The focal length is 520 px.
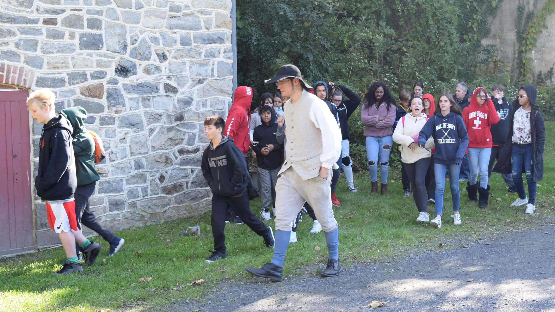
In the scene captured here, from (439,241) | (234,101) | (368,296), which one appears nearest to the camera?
(368,296)

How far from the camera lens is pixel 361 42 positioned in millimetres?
14406

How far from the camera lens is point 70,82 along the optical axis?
7.03 meters

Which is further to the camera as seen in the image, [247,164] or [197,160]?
[197,160]

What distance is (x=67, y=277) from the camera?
5301 millimetres

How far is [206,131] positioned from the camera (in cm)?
594

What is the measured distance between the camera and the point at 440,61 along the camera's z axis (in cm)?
1472

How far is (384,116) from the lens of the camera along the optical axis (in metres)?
8.94

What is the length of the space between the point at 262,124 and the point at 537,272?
4130 millimetres

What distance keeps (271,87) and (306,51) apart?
3.96 feet

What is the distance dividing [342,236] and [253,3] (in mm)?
7319

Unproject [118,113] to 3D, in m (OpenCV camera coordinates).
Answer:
(-2.28, -0.61, 7.48)

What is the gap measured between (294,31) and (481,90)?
17.8ft

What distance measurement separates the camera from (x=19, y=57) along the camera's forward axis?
665 cm

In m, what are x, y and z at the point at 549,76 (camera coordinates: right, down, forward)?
(8.57, -2.50, 16.42)

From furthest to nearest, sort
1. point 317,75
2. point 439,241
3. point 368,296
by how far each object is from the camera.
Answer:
point 317,75
point 439,241
point 368,296

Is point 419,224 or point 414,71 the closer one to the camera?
point 419,224

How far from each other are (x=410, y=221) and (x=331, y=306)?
11.5ft

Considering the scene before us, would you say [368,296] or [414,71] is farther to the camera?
[414,71]

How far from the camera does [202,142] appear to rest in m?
8.34

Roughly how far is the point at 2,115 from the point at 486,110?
6944 mm

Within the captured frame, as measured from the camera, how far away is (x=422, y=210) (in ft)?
24.1

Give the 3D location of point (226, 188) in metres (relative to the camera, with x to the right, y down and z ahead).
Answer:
(-0.58, 0.37, 5.82)
